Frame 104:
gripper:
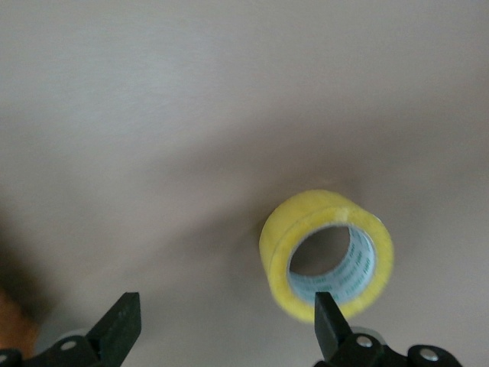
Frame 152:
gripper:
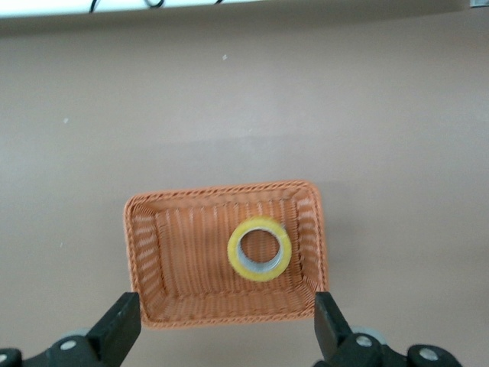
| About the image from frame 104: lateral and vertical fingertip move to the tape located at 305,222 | Right by 0.057 m, then up by 0.028 m |
